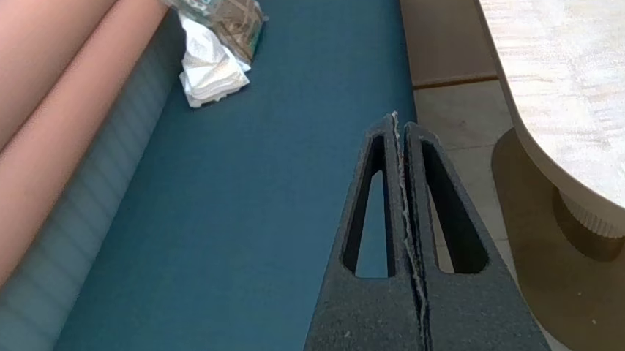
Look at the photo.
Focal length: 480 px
Estimate the distance between the camera and the spot at (440,33). (in m) -> 1.455 m.
checking depth order, the spot at (457,45) or the spot at (83,37) nearer the camera? -> The spot at (83,37).
Please tell me the depth of the spot at (448,129) as seen from the camera. (in m) -> 1.357 m.
So how far is the spot at (86,339) from the spot at (457,45) (m)? -> 1.277 m.
